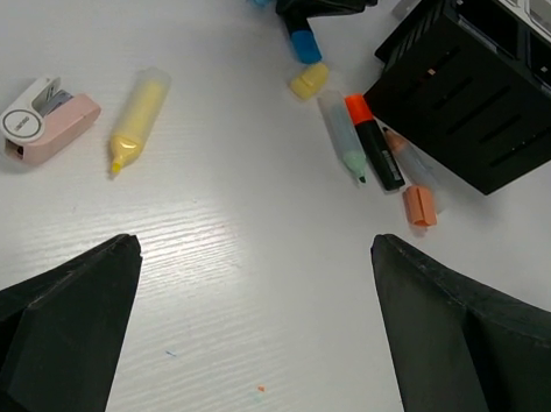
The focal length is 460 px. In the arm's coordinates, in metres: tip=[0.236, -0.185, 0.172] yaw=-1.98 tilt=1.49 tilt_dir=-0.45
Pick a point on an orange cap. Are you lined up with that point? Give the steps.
Orange cap: at (417, 197)
Spot straight below the gripper: (140, 357)
Offset right in the picture ≈ 0.238 m
Offset up in the picture ≈ 0.172 m
Picture right, in the arm's axes = (cos(yaw), sin(yaw)) = (cos(-1.98), sin(-1.98)) = (-0.398, -0.917)
Picture up, in the arm's axes = (-sin(yaw), cos(yaw)) = (0.917, -0.398)
Move = offset right · picture right + offset up · picture up = 0.238 · (-0.398, -0.917) + 0.172 · (0.917, -0.398) = (0.063, -0.287) m
New position = tip + move = (0.236, -0.185) + (0.063, -0.287) = (0.299, -0.472) m
Distance to move = √(0.063² + (-0.287)²) = 0.294 m
Lined up (within 0.02 m)? 0.294 ≥ 0.02, so no
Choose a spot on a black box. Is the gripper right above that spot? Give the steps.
Black box: at (482, 93)
Spot straight below the gripper: (140, 357)
Offset right in the picture ≈ 0.262 m
Offset up in the picture ≈ 0.245 m
Picture right, in the arm's axes = (cos(yaw), sin(yaw)) = (cos(-1.98), sin(-1.98)) = (-0.398, -0.917)
Picture up, in the arm's axes = (-sin(yaw), cos(yaw)) = (0.917, -0.398)
Move = offset right · picture right + offset up · picture up = 0.262 · (-0.398, -0.917) + 0.245 · (0.917, -0.398) = (0.120, -0.338) m
New position = tip + move = (0.236, -0.185) + (0.120, -0.338) = (0.356, -0.523) m
Distance to move = √(0.120² + (-0.338)²) = 0.359 m
Lined up (within 0.02 m)? 0.359 ≥ 0.02, so no
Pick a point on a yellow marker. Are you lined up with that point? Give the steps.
Yellow marker: at (135, 122)
Spot straight below the gripper: (140, 357)
Offset right in the picture ≈ -0.032 m
Offset up in the picture ≈ 0.160 m
Picture right, in the arm's axes = (cos(yaw), sin(yaw)) = (cos(-1.98), sin(-1.98)) = (-0.398, -0.917)
Picture up, in the arm's axes = (-sin(yaw), cos(yaw)) = (0.917, -0.398)
Move = offset right · picture right + offset up · picture up = -0.032 · (-0.398, -0.917) + 0.160 · (0.917, -0.398) = (0.159, -0.034) m
New position = tip + move = (0.236, -0.185) + (0.159, -0.034) = (0.395, -0.219) m
Distance to move = √(0.159² + (-0.034)²) = 0.163 m
Lined up (within 0.02 m)? 0.163 ≥ 0.02, so no
